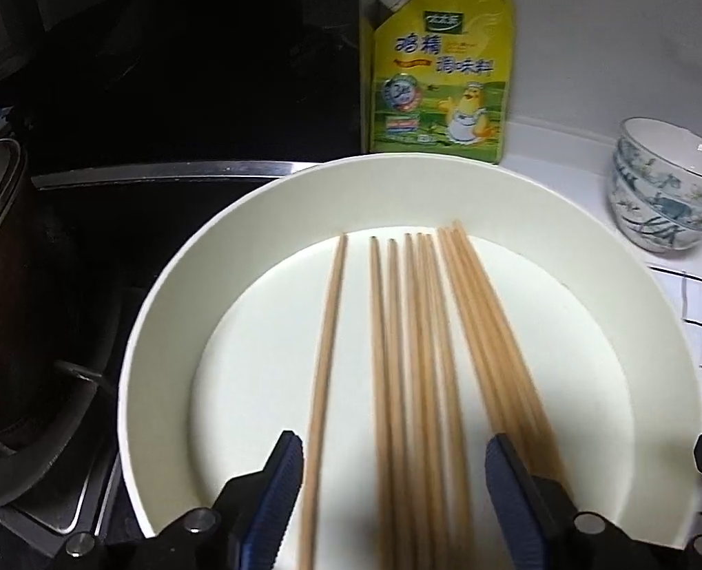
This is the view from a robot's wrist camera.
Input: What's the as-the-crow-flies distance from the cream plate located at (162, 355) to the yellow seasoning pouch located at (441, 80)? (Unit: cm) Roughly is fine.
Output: 32
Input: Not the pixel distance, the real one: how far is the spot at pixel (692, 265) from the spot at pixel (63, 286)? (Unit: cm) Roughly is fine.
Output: 52
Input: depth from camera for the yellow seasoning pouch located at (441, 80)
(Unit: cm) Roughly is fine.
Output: 35
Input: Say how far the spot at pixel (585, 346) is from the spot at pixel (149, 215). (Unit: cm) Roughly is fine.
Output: 38
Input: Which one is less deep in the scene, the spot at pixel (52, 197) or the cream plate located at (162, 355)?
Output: cream plate located at (162, 355)
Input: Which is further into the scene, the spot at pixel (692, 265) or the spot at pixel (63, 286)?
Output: spot at pixel (692, 265)
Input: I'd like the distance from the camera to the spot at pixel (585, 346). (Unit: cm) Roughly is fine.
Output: 24
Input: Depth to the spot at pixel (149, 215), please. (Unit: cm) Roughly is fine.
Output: 37
